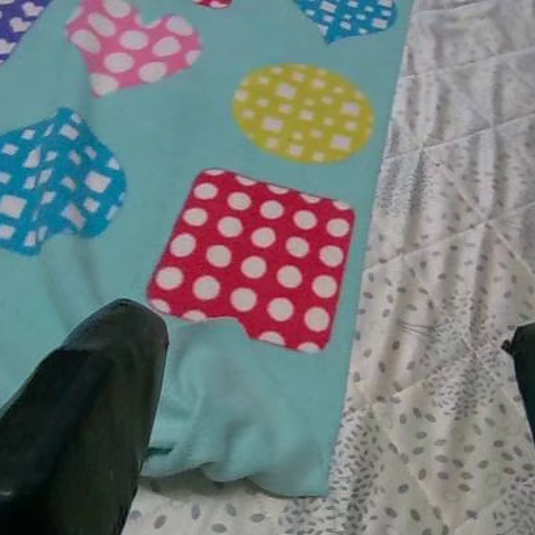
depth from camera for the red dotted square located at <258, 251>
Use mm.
Estimated at 423 mm.
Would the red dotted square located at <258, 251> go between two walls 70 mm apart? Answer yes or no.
no
